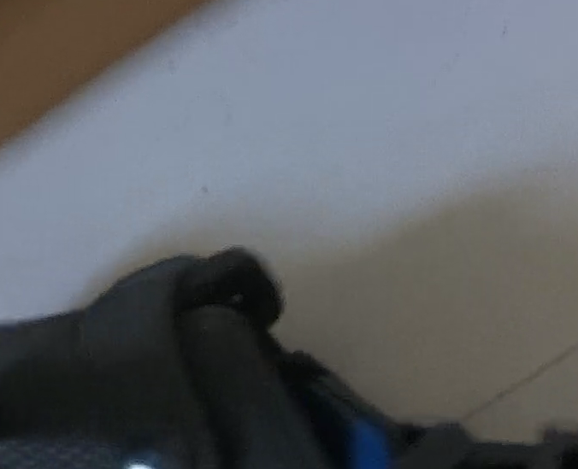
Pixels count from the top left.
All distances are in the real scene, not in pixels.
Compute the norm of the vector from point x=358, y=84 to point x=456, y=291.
9.0 cm

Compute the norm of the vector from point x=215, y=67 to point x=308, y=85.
4.4 cm

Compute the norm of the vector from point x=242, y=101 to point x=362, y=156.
5.8 cm

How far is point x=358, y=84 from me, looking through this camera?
24.6 cm

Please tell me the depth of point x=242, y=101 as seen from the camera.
25.9 cm

